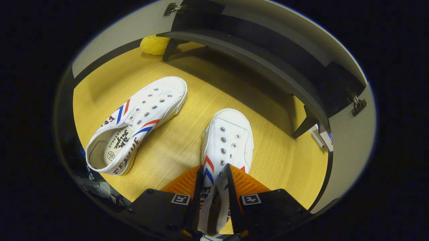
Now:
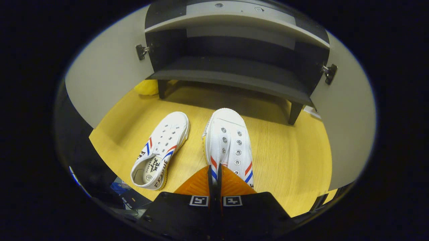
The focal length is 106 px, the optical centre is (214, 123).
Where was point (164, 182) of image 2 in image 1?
[129, 167]
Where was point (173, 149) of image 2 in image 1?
[153, 124]
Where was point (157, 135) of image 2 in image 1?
[139, 98]
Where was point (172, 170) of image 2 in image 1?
[142, 153]
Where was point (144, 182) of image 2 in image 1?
[104, 161]
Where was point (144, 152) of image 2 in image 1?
[113, 119]
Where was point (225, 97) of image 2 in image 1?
[235, 81]
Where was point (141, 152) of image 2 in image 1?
[110, 117]
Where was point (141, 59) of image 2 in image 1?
[166, 15]
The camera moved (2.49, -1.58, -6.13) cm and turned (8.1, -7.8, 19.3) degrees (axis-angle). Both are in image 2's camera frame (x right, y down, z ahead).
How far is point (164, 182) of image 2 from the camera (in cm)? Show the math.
In image 1: (129, 167)
Lens distortion: too large to triangulate
Depth ≈ 15.6 cm
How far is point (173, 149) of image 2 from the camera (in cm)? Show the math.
In image 1: (153, 124)
Lens distortion: too large to triangulate
Depth ≈ 18.0 cm
